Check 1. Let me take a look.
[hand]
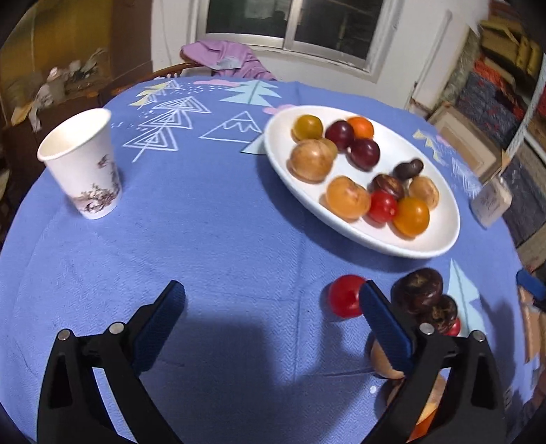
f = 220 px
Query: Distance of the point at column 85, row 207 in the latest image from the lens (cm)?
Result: 13.8
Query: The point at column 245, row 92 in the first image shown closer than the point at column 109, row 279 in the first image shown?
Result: No
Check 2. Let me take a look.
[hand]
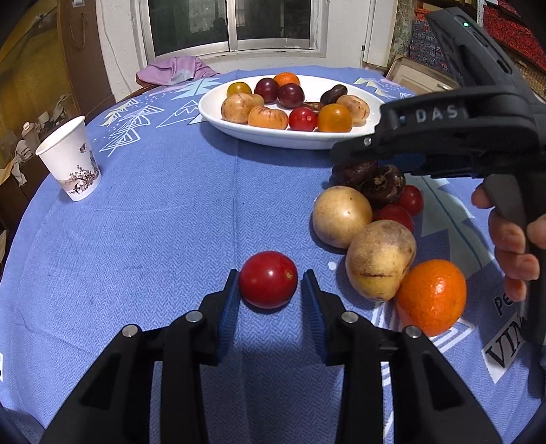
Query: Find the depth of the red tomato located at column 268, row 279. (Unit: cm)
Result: 10.4
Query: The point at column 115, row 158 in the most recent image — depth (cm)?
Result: 23.1
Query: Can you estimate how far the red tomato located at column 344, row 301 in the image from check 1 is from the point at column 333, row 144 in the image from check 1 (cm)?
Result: 17.4
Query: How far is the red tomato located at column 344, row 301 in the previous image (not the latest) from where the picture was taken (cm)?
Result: 12.8
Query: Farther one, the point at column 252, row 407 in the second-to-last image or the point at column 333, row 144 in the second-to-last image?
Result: point at column 333, row 144 in the second-to-last image
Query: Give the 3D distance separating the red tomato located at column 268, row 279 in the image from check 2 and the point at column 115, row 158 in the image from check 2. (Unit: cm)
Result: 27.6
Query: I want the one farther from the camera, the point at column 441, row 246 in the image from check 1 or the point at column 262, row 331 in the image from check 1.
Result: point at column 441, row 246 in the image from check 1
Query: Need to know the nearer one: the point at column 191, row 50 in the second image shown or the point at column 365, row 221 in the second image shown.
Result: point at column 365, row 221 in the second image shown
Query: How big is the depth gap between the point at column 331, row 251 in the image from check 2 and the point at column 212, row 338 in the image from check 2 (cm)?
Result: 7.7
